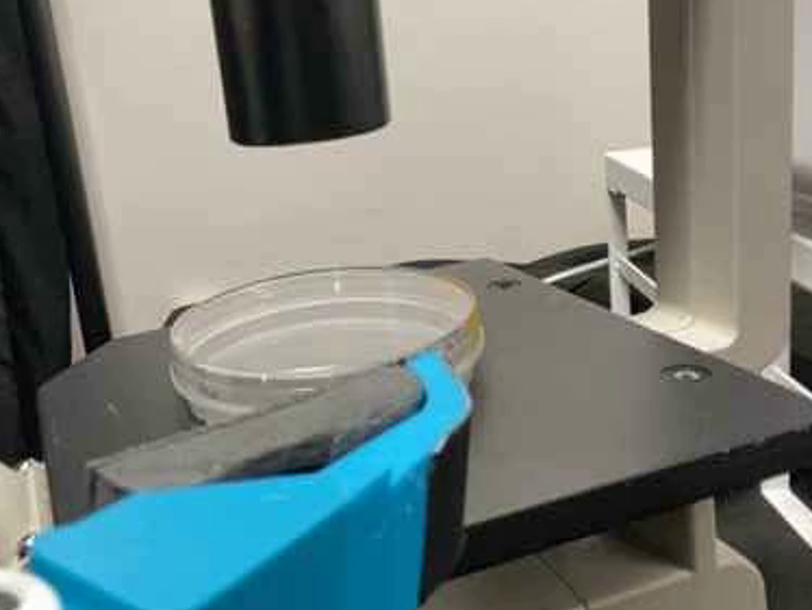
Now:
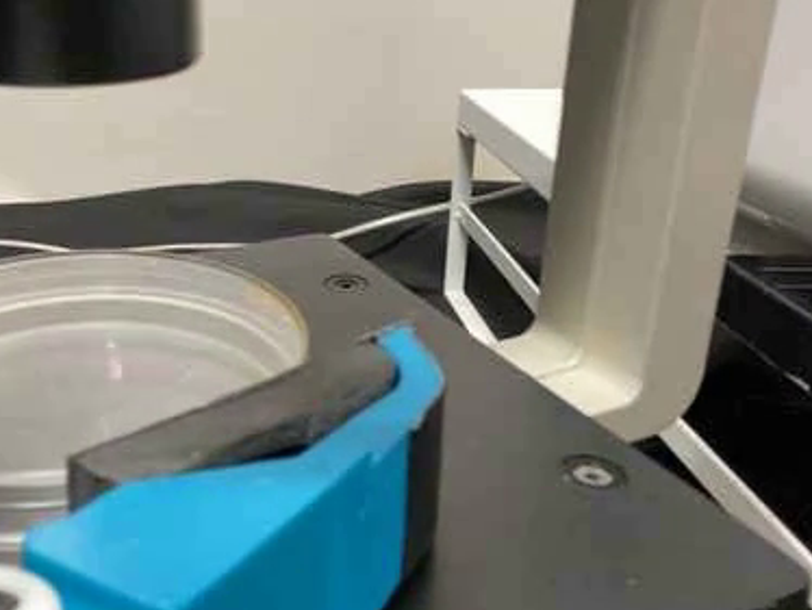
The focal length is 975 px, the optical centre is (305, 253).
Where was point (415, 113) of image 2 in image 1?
[576, 187]
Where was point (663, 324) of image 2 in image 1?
[746, 283]
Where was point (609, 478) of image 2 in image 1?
[698, 376]
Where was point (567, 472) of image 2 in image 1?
[669, 375]
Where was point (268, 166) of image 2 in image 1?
[442, 248]
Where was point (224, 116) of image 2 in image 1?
[399, 207]
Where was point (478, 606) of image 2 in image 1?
[598, 438]
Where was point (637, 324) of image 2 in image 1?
[727, 285]
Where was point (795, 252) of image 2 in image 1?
out of view
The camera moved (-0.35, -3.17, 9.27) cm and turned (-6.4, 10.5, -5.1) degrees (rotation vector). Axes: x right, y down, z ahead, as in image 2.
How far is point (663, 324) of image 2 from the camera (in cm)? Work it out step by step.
In image 1: (746, 283)
Lens distortion: small
With the camera's turn undone = (746, 283) rotated by (6.4, -10.5, 5.1) degrees = (546, 204)
Disparity in y = 204 - 324 = -120 px
Pixels from centre = 204 - 253 = -49 px
Depth = (focal length * move down - pixels from centre * move ahead) / disparity = (975 * (-3.17) - (-49) * 9.27) / (-120) = (-3090.75 - (-454.23)) / (-120) = -2636.52 / (-120) = 22.0 cm
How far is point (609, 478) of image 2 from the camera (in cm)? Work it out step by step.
In image 1: (698, 376)
Lens distortion: small
With the camera's turn undone = (698, 376) rotated by (6.4, -10.5, 5.1) degrees = (493, 287)
Disparity in y = 287 - 478 = -191 px
Pixels from centre = 287 - 253 = 34 px
Depth = (focal length * move down - pixels from centre * move ahead) / disparity = (975 * (-3.17) - 34 * 9.27) / (-191) = (-3090.75 - 315.18) / (-191) = -3405.93 / (-191) = 17.8 cm
